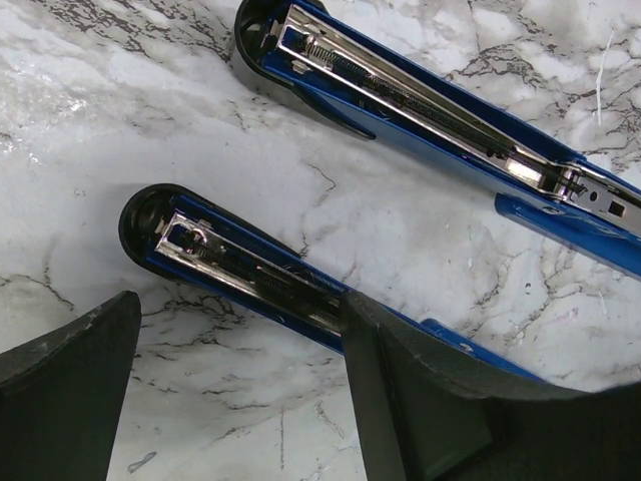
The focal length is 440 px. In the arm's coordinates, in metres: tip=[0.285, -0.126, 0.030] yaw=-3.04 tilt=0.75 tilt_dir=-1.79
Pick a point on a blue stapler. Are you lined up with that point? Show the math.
Blue stapler: pixel (354, 80)
Where the gripper would land if lowered vertically: (241, 300)
Offset right in the picture ~ 0.034 m
Offset up in the picture ~ 0.072 m
Picture right, in the arm's axes = (cos(yaw), sin(yaw)) = (cos(-3.04), sin(-3.04)) = (-0.995, -0.101)
Picture up, in the arm's axes = (-sin(yaw), cos(yaw)) = (0.101, -0.995)
Move = offset right * picture right + offset up * picture up = 0.034 * (-0.995, -0.101) + 0.072 * (0.101, -0.995) = (-0.027, -0.075) m
New position = tip + move = (0.285, -0.126) + (-0.027, -0.075) = (0.258, -0.201) m
Length of the move = sqrt((-0.027)**2 + (-0.075)**2) = 0.080 m
Lined up (within 0.02 m)? 0.080 >= 0.02, so no
